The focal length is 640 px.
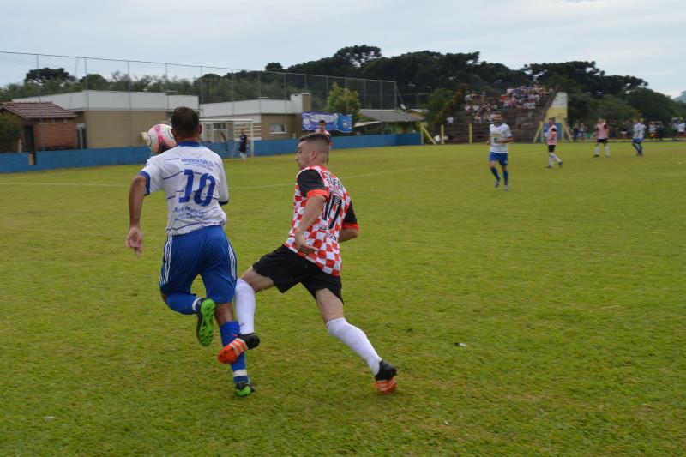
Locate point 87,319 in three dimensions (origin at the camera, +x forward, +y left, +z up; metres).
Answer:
(5.92, 2.37, -0.84)

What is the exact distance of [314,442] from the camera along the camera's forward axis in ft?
11.5

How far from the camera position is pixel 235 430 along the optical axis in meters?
3.68

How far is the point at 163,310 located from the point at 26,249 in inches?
177

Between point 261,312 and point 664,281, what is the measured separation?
4.29 metres

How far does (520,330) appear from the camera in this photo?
5344mm

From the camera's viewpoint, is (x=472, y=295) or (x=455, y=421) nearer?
(x=455, y=421)

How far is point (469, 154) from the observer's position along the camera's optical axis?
3866 centimetres

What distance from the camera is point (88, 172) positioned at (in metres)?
29.6

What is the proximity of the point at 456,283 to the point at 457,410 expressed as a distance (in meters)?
3.20

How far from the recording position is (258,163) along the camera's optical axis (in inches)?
1382

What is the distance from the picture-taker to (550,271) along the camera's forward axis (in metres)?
7.47

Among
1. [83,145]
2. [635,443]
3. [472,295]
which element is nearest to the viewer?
[635,443]

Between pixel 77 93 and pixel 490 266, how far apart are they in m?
35.1

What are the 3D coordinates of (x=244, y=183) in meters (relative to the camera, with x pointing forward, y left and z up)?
(21.77, 3.35, 1.55)

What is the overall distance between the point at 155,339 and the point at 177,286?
4.36 feet

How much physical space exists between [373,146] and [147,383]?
2109 inches

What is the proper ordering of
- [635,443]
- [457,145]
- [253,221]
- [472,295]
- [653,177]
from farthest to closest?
[457,145]
[653,177]
[253,221]
[472,295]
[635,443]

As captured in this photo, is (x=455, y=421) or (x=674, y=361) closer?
(x=455, y=421)

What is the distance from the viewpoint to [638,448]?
11.0 ft

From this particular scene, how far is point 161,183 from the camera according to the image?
13.5 feet

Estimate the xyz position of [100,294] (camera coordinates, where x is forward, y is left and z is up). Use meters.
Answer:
(6.84, 2.59, -0.71)

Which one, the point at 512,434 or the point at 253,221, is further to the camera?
the point at 253,221
